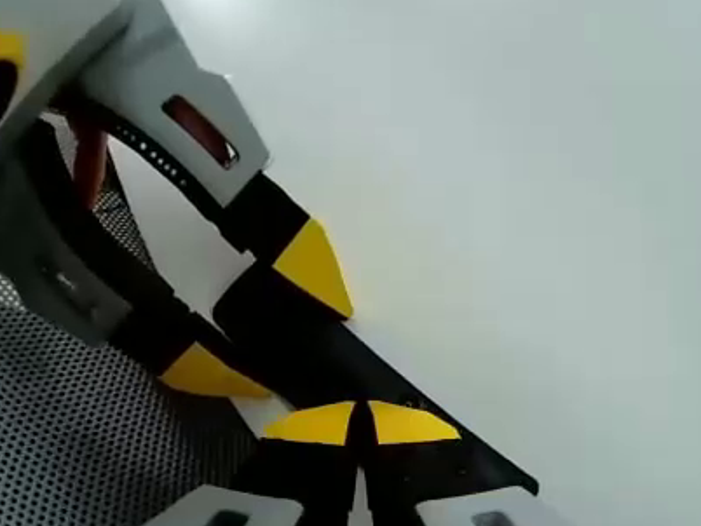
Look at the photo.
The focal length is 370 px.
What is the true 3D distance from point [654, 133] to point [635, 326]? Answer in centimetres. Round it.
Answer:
13 centimetres
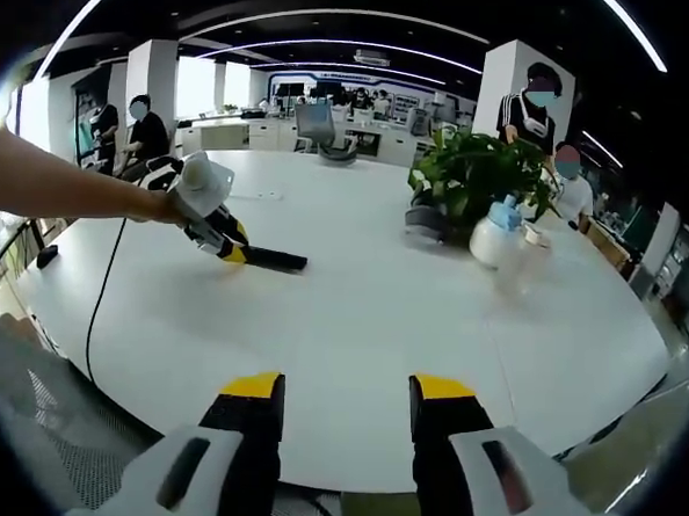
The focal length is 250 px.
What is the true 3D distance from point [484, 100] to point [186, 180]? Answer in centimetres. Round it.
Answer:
220 centimetres
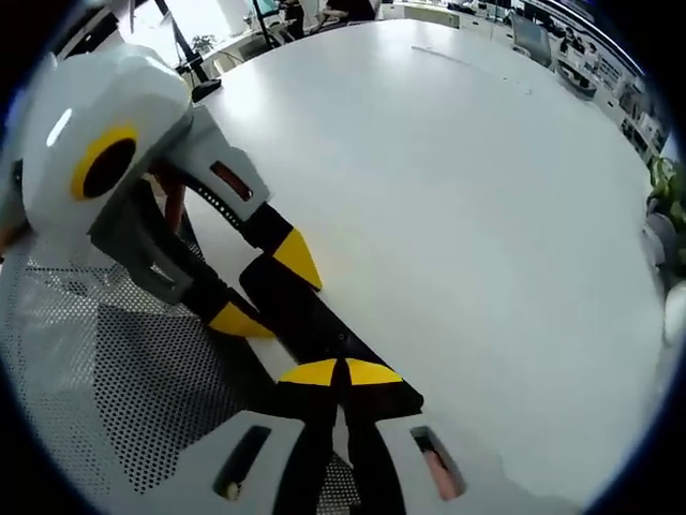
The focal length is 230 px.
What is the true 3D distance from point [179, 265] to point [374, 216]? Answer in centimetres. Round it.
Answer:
12 centimetres
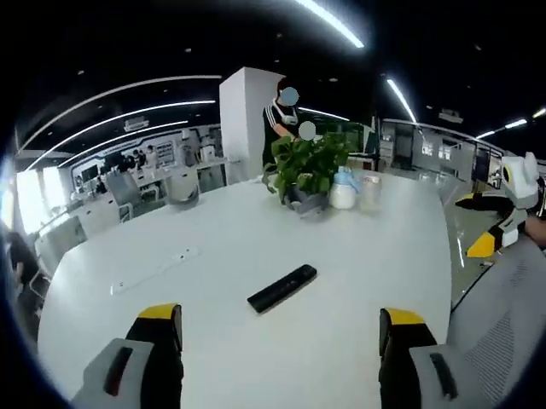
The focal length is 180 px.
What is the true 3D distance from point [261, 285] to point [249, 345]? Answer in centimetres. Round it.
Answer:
14 centimetres
